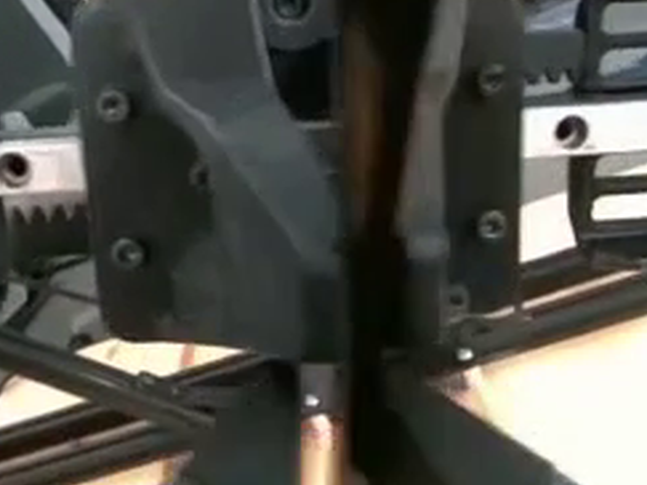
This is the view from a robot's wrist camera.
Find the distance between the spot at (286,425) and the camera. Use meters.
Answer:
Its depth is about 0.084 m.
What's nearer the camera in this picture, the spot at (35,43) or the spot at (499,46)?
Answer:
The spot at (499,46) is closest.
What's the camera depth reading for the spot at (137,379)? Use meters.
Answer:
About 0.595 m.
